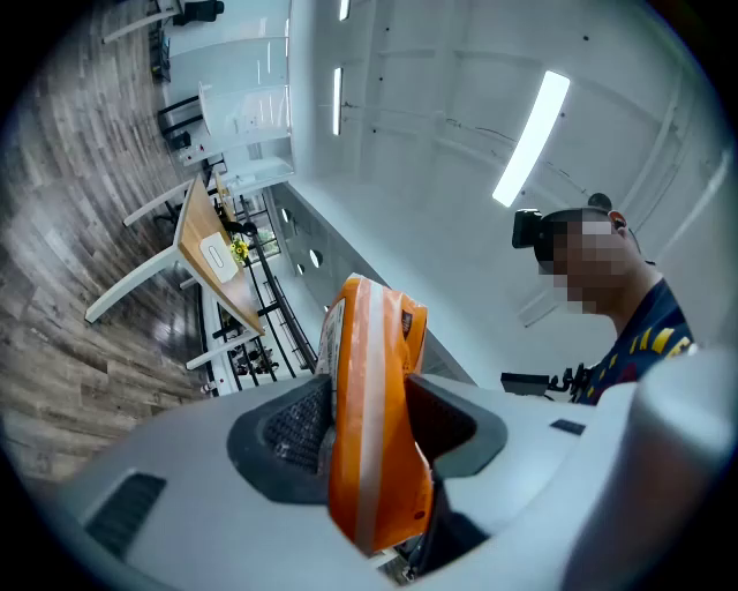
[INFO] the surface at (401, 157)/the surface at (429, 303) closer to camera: The surface at (429, 303)
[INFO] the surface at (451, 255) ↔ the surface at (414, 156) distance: 1.81 m
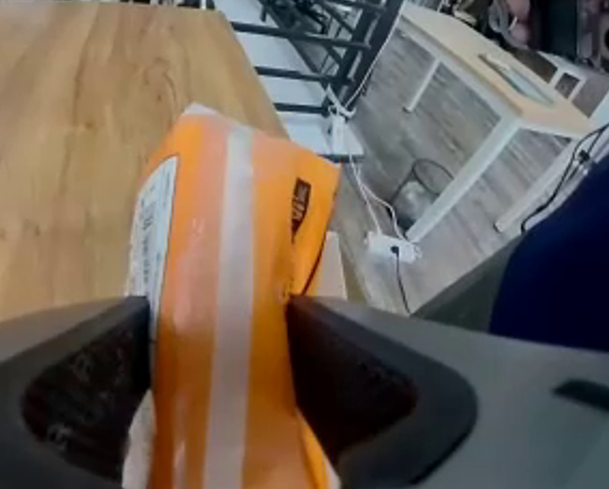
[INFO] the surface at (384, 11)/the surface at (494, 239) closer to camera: The surface at (384, 11)
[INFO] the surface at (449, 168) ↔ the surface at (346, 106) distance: 0.92 m
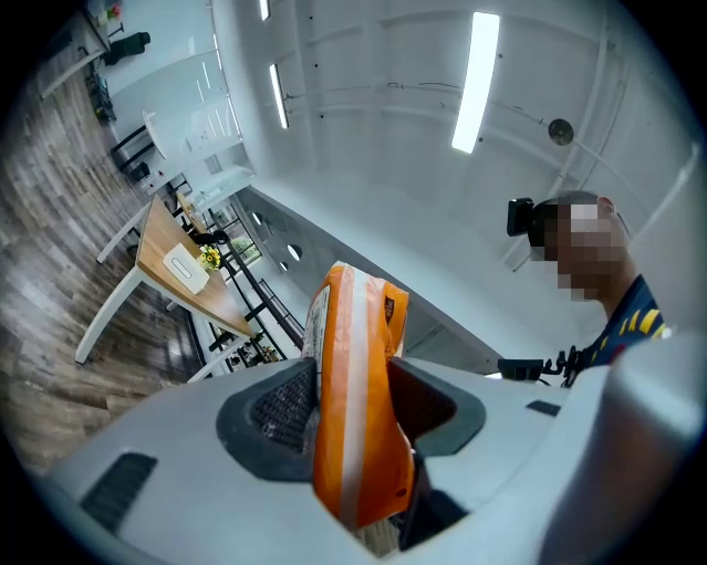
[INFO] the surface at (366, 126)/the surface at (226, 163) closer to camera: The surface at (366, 126)
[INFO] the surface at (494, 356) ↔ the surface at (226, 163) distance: 6.93 m
